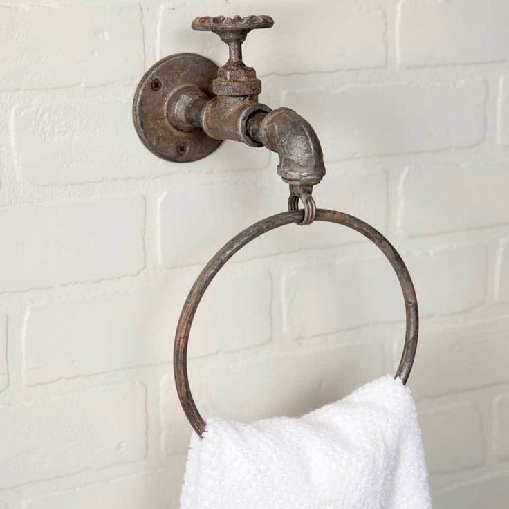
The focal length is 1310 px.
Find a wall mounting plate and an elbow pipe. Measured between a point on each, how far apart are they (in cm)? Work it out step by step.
Wall mounting plate: pixel (158, 107), depth ~ 93.8 cm
Elbow pipe: pixel (293, 146), depth ~ 82.8 cm
Offset in the image plane ~ 10.1 cm
Depth offset = 93.8 - 82.8 = 11.0 cm
Distance = sqrt(offset in the image plane**2 + depth offset**2) = sqrt(10.1**2 + 11.0**2) = 14.9 cm
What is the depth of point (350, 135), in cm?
100.8
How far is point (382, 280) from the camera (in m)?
1.048
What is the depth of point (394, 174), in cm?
103.3
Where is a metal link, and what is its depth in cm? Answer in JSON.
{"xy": [306, 202], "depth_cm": 84.1}
